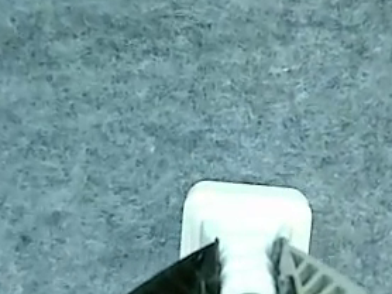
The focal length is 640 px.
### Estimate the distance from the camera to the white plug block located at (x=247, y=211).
roughly 15.0 cm

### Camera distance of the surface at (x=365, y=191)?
roughly 15.1 cm

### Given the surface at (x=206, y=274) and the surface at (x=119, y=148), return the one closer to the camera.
the surface at (x=206, y=274)

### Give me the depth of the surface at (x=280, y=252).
roughly 13.3 cm

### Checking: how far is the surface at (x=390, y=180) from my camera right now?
roughly 15.0 cm

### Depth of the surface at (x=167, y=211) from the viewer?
roughly 15.6 cm

